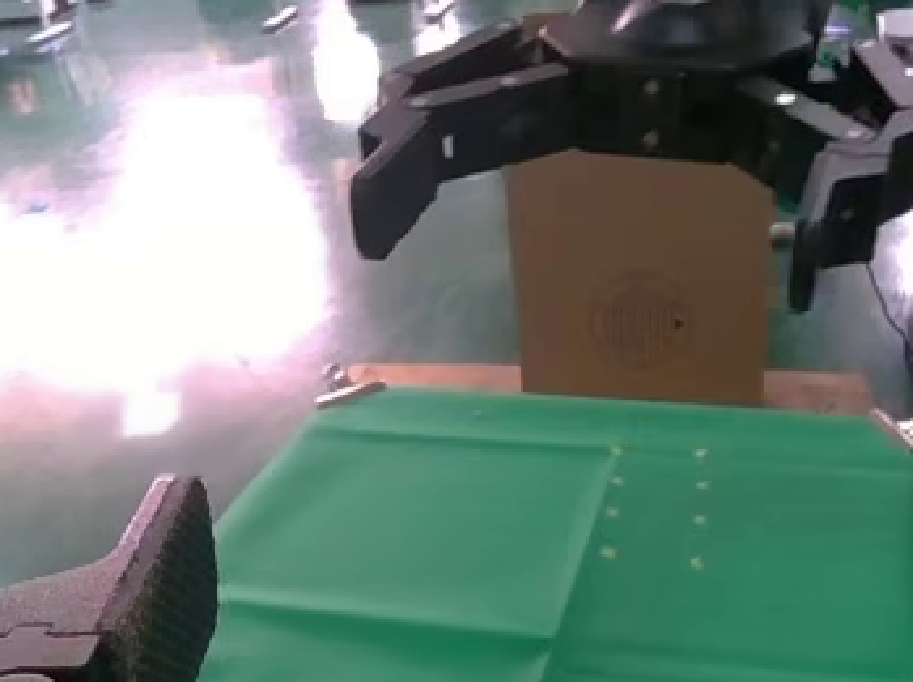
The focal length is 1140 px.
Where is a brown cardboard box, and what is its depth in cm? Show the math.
Location: (634, 228)
Edge pixels: (514, 270), (762, 284)
Span in the image = √((762 − 514)² + (284 − 270)²) = 248 px
Actual span ≈ 42.2 cm
Distance from the camera = focal length × actual span / span in the image = 1140 × 42.2 / 248 = 194.0 cm
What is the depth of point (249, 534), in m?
1.011
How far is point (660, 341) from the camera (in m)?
2.002
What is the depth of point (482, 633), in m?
0.884
